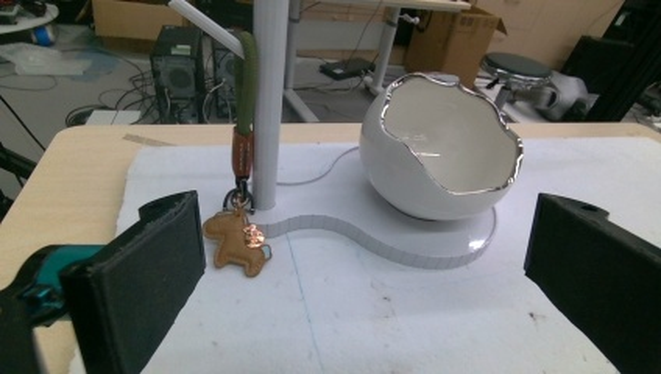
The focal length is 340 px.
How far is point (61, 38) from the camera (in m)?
2.142
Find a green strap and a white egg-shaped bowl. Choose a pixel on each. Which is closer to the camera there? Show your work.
Green strap: at (243, 64), depth ≈ 20.9 cm
White egg-shaped bowl: at (441, 148), depth ≈ 33.9 cm
Comparison: 20.9 < 33.9
Answer: green strap
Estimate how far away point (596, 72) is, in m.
2.626
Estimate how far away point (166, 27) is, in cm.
152.7
